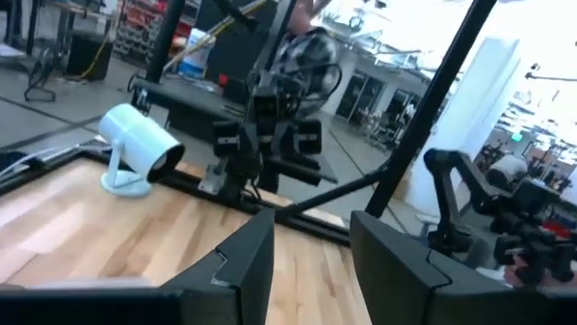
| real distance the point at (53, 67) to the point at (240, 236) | 4.52 m |
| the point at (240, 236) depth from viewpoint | 0.08 m |
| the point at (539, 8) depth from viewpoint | 3.39 m |
